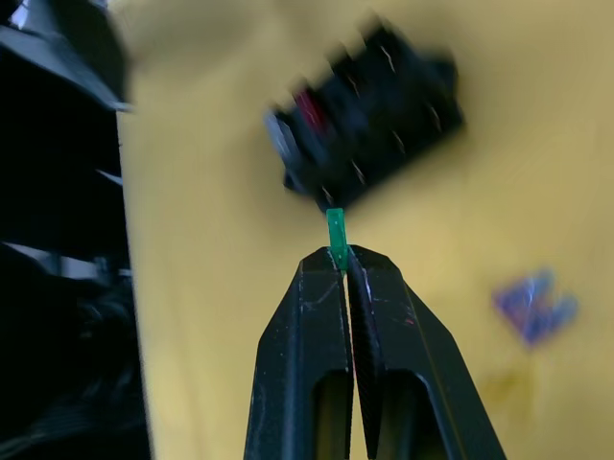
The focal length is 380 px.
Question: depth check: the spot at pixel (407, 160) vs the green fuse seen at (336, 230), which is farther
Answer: The spot at pixel (407, 160) is further away.

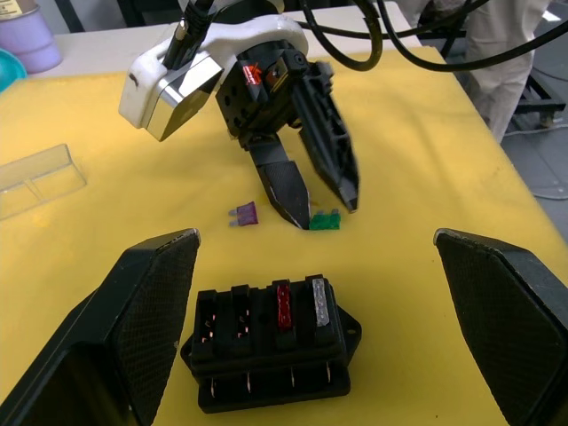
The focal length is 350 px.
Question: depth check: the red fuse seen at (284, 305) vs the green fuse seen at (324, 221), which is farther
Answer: The green fuse is further away.

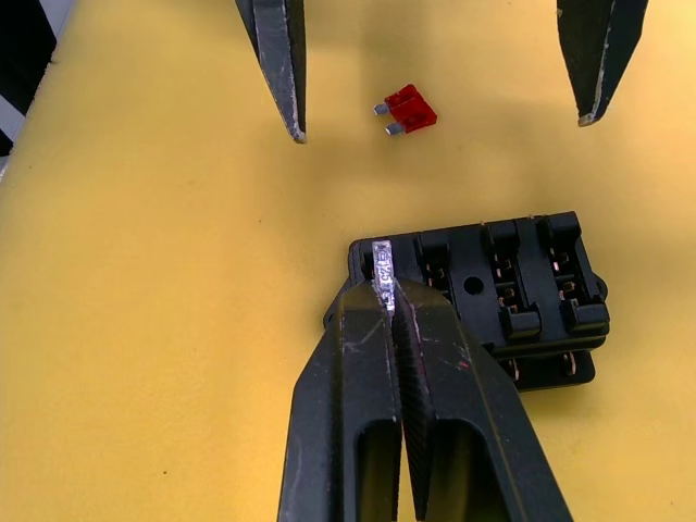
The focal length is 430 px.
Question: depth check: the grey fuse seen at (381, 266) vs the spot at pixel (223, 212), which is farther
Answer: The spot at pixel (223, 212) is further away.

